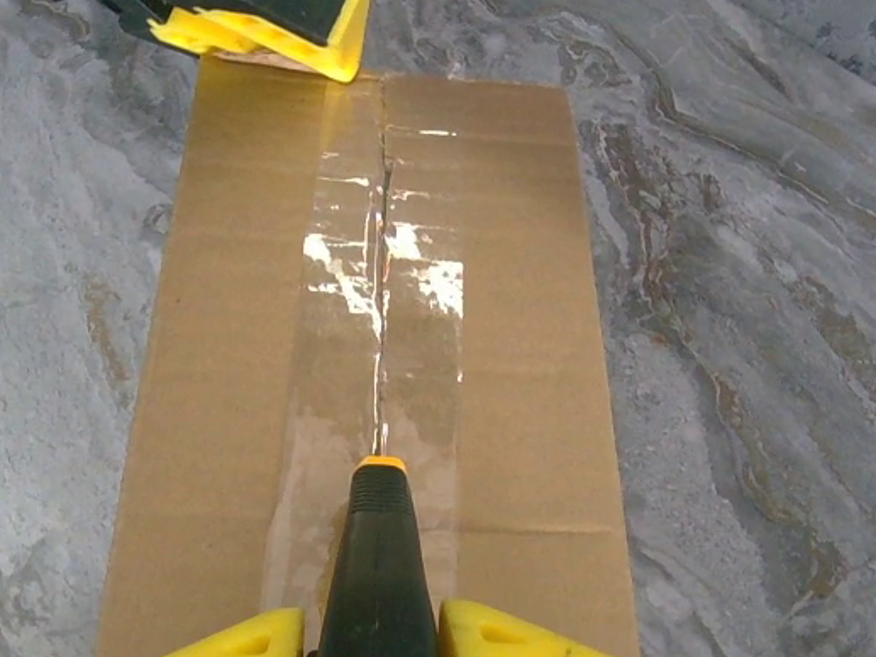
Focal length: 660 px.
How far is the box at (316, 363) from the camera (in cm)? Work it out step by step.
True span ≈ 12.9 cm
Endpoints: (144, 370), (603, 354)
Span in the image = √((603 - 144)² + (370 - 354)²) = 459 px
Distance from the camera = focal length · true span / span in the image = 660 · 12.9 / 459 = 18.5 cm
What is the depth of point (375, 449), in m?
0.174
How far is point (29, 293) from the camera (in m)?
0.371
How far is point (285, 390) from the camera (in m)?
0.180
